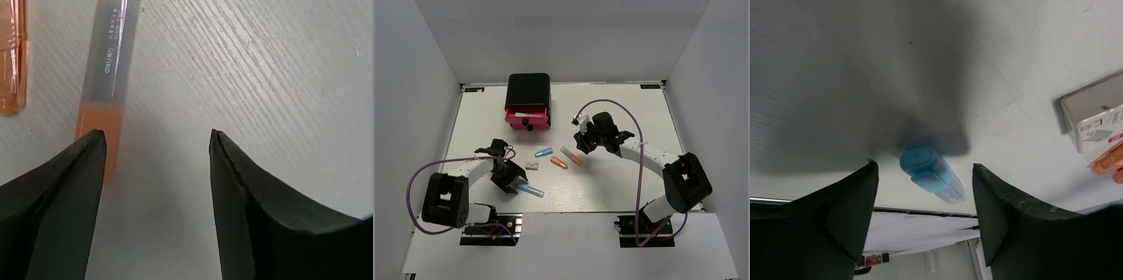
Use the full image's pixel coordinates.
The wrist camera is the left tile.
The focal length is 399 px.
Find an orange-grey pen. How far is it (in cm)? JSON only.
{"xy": [108, 75], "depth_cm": 21.9}
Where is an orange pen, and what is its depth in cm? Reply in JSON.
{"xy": [3, 37], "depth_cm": 22.1}
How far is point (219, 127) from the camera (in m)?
0.236
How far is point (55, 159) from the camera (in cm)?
11.2
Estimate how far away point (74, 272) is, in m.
0.105
